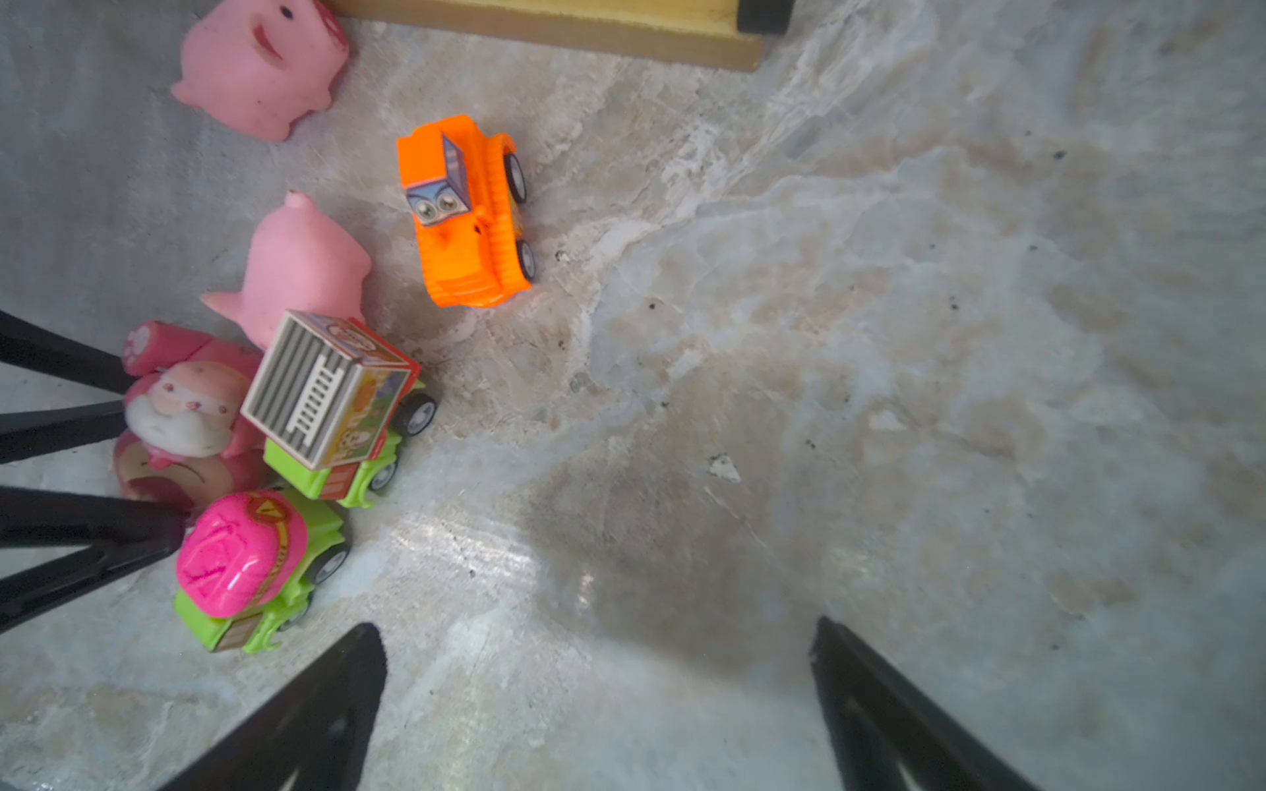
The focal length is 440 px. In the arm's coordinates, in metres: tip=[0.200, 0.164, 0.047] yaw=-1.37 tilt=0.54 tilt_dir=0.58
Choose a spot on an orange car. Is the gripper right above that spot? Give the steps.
Orange car: pixel (463, 182)
Spot straight below the gripper: (622, 581)
Gap right in the image: about -0.036 m
Gap up in the image: about 0.100 m
Image right, in the arm's axes = (cos(yaw), sin(yaw)) = (cos(-1.37), sin(-1.37)) = (0.199, -0.980)
Image up, in the arm's axes = (-sin(yaw), cos(yaw)) = (0.980, 0.199)
Move = gap right * image right + gap up * image up = -0.036 * (0.199, -0.980) + 0.100 * (0.980, 0.199) = (0.091, 0.055) m
Goal = tip + move = (0.200, 0.164) + (0.091, 0.055) = (0.291, 0.219) m
Distance to move = sqrt(0.091^2 + 0.055^2) = 0.106 m
Lined up (within 0.02 m)? 0.106 >= 0.02, so no
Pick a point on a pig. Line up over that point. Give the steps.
Pig: pixel (266, 51)
Spot straight below the gripper: (622, 581)
Gap right in the image: about -0.098 m
Gap up in the image: about 0.144 m
Image right, in the arm's axes = (cos(yaw), sin(yaw)) = (cos(-1.37), sin(-1.37)) = (0.199, -0.980)
Image up, in the arm's axes = (-sin(yaw), cos(yaw)) = (0.980, 0.199)
Move = gap right * image right + gap up * image up = -0.098 * (0.199, -0.980) + 0.144 * (0.980, 0.199) = (0.122, 0.125) m
Goal = tip + move = (0.200, 0.164) + (0.122, 0.125) = (0.322, 0.289) m
Distance to move = sqrt(0.122^2 + 0.125^2) = 0.175 m
Lined up before the move (within 0.02 m)? 0.175 >= 0.02, so no
